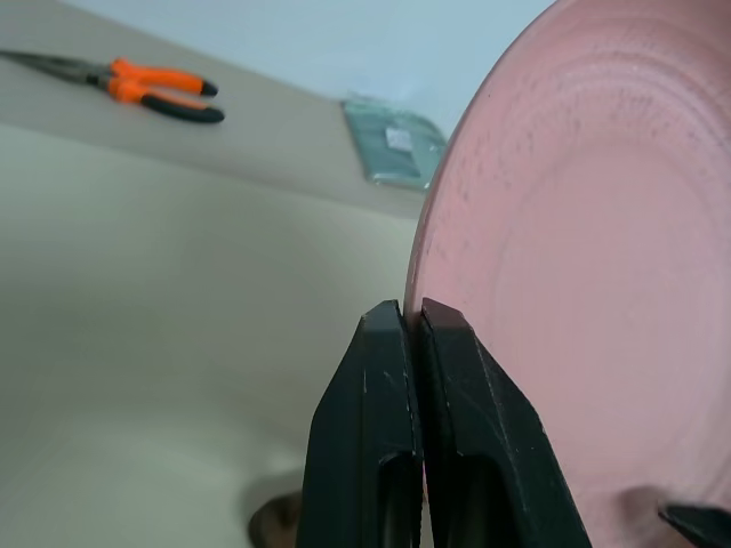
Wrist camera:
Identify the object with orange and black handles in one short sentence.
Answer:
It is a pair of long-nose pliers.
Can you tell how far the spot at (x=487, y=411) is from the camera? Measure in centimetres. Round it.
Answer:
6 cm
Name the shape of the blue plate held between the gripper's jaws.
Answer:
The plate is round, but pink rather than blue.
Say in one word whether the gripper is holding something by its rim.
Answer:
Yes
